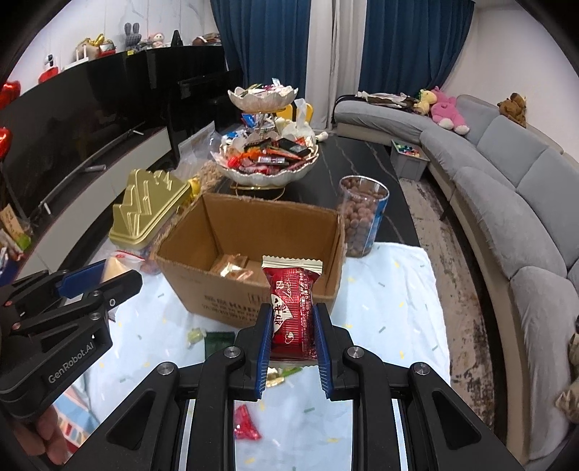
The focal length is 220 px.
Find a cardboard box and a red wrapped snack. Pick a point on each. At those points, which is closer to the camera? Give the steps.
Cardboard box: at (224, 300), depth ≈ 26.9 cm
Red wrapped snack: at (293, 304), depth ≈ 10.9 cm
Comparison: 10.9 < 26.9
Closer to the camera: red wrapped snack
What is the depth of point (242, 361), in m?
0.07
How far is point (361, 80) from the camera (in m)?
1.85
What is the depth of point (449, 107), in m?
1.44
